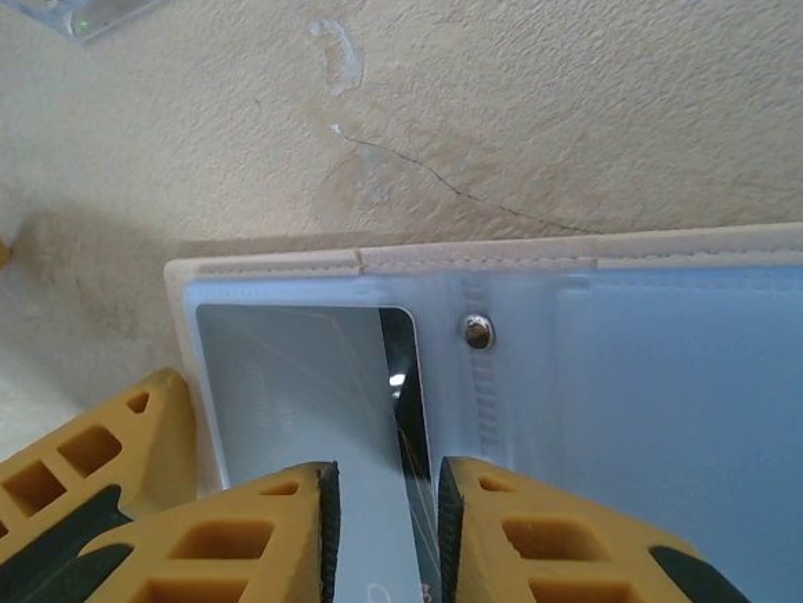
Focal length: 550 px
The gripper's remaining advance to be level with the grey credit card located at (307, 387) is 3.0 cm.
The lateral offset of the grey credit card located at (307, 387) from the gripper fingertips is 1.9 cm to the left.
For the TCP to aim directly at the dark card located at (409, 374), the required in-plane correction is 0.4 cm to the right and 0.9 cm up.
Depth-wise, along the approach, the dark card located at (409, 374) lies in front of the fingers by 1.9 cm.
